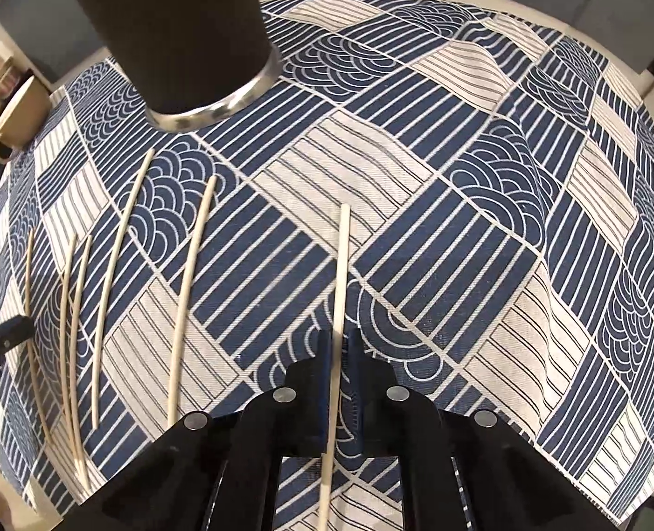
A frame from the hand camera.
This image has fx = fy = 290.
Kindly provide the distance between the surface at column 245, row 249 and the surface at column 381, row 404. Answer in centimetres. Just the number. 10.2
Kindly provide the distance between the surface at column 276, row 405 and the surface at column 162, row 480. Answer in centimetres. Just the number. 4.0
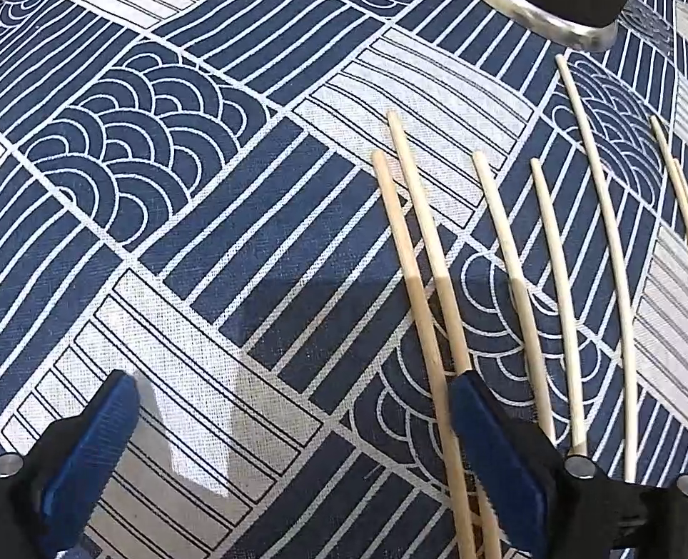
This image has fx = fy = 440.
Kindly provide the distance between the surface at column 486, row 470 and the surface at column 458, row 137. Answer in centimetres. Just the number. 11.7
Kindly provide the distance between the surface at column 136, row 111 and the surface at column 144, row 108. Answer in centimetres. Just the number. 0.3
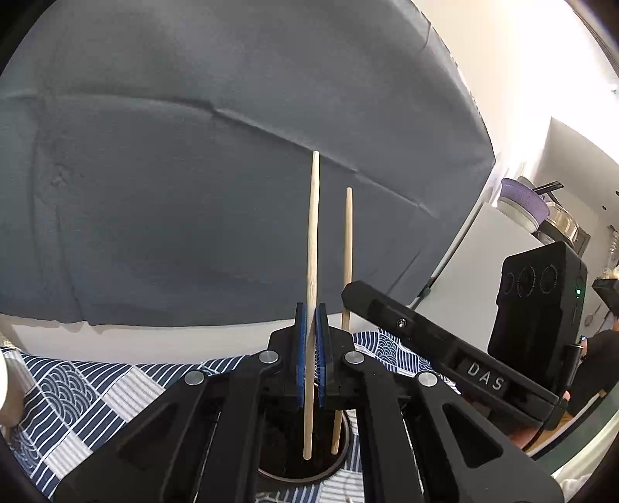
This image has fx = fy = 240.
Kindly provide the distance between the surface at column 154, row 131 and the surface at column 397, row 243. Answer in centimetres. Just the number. 48.3
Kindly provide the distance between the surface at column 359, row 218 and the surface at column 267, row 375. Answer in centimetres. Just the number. 34.3
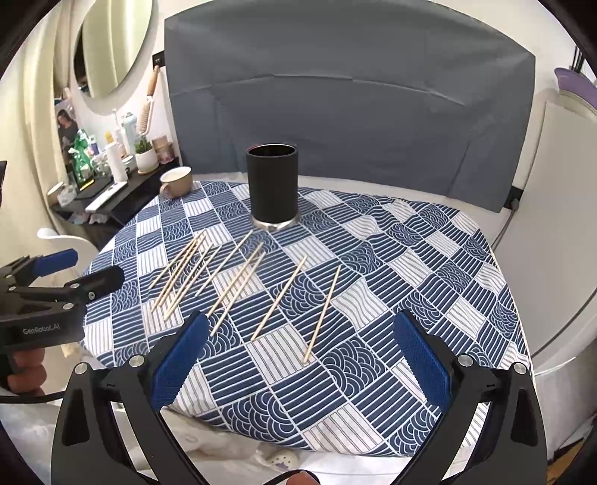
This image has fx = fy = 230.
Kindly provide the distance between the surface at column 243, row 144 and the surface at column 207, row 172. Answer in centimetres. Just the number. 18.7
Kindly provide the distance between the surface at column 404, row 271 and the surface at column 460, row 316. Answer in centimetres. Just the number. 14.3
